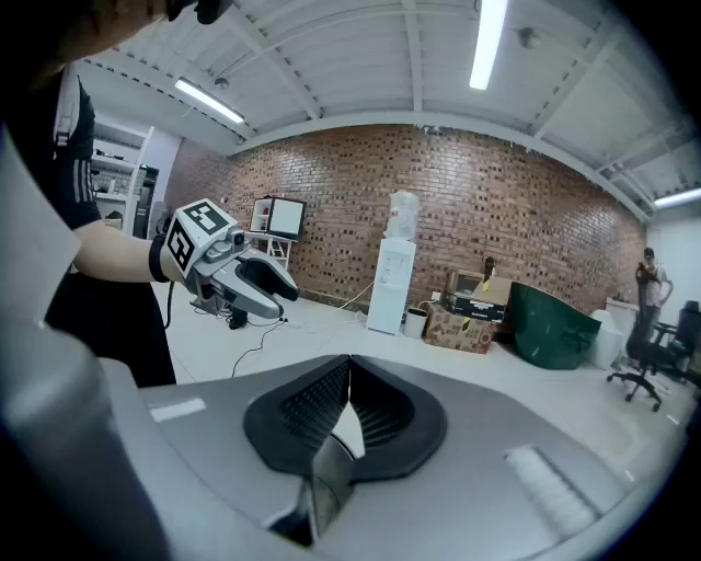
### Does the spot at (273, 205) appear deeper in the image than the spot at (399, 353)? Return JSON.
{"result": true}

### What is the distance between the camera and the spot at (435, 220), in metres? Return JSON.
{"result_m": 1.60}

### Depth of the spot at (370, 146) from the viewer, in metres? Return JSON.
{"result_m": 1.74}

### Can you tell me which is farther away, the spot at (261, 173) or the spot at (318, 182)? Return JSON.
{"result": "spot at (261, 173)"}

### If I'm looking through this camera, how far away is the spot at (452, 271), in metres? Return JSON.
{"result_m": 1.48}

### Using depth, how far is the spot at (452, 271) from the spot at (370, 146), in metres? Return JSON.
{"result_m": 1.75}

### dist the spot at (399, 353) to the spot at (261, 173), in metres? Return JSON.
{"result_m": 3.10}

